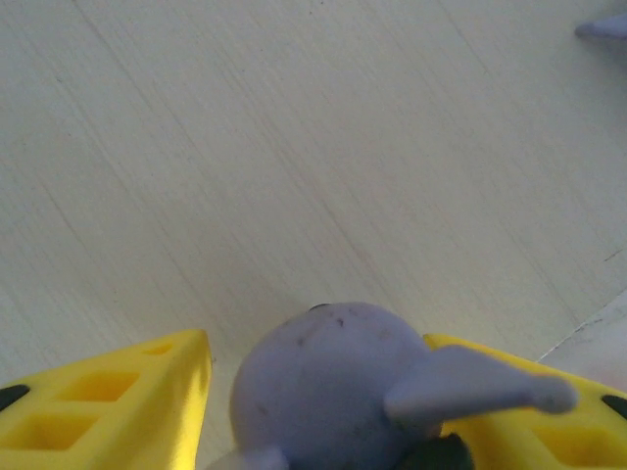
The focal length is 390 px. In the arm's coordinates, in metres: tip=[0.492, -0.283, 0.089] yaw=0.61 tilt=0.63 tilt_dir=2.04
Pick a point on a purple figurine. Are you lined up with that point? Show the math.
Purple figurine: pixel (333, 382)
Going straight down, the gripper lands at: (316, 352)
Offset right in the image: about 0.000 m
Offset up in the image: about 0.002 m
Image right, in the arm's axes = (cos(yaw), sin(yaw)) = (cos(0.61), sin(0.61)) = (0.820, 0.573)
Image up, in the arm's axes = (-sin(yaw), cos(yaw)) = (-0.573, 0.820)
Move = offset right * image right + offset up * image up = 0.000 * (0.820, 0.573) + 0.002 * (-0.573, 0.820) = (-0.001, 0.002) m
Goal = tip + move = (0.492, -0.283) + (-0.001, 0.002) = (0.491, -0.281) m
Length of the move = sqrt((-0.001)^2 + 0.002^2) = 0.002 m
Lined up (within 0.02 m)? 0.002 < 0.02, so yes
